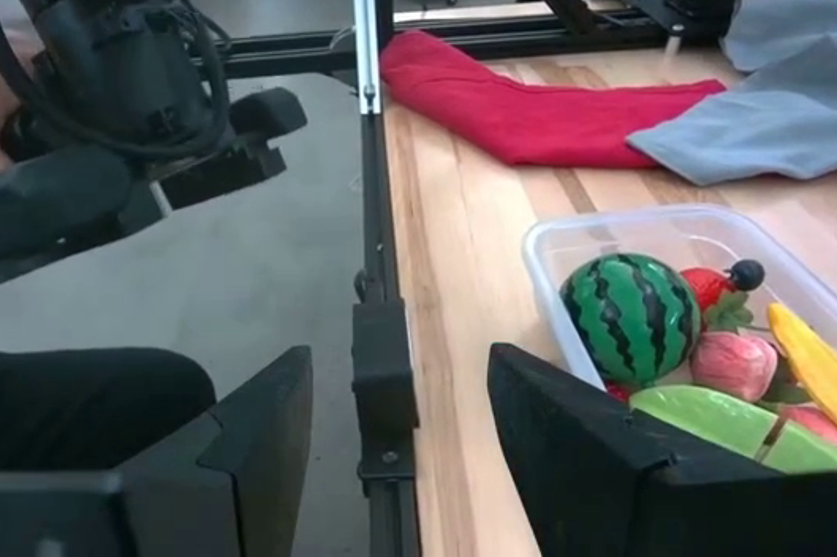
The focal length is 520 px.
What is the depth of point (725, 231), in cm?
26.3
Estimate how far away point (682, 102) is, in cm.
44.7
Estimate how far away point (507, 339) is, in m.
0.28
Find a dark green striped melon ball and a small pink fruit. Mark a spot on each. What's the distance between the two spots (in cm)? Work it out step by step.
Dark green striped melon ball: at (627, 296), depth ~ 21.8 cm
Small pink fruit: at (733, 364), depth ~ 21.1 cm
Gap in the image plane ~ 5.0 cm
Depth gap = 21.8 - 21.1 = 0.7 cm
Distance = sqrt(gap in the image plane**2 + depth gap**2) = sqrt(5.0**2 + 0.7**2) = 5.0 cm
